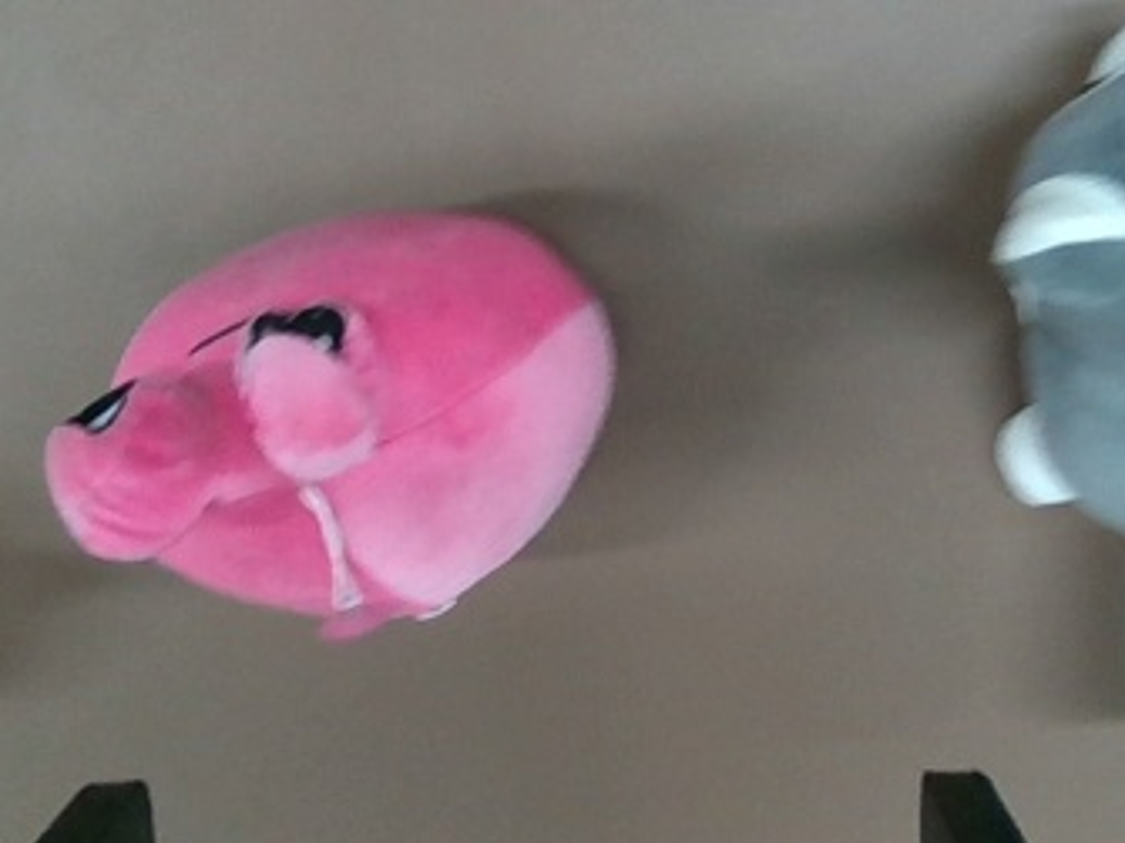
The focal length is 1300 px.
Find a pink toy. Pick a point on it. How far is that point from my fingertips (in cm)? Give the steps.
Where the fingertips would meet: at (540, 801), depth ≈ 16.4 cm
Pink toy: at (361, 408), depth ≈ 36.8 cm
Forward = object depth − fingertip depth = 36.8 − 16.4 = 20.4 cm
Right of the fingertips ≈ -6.4 cm
Down from the fingertips ≈ -3.7 cm
Straight-line distance = √(forward² + right² + down²) = √(20.4² + (-6.4)² + (-3.7)²) = 21.7 cm
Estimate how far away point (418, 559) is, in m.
0.432
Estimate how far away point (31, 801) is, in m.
0.632
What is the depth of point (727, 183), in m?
0.519
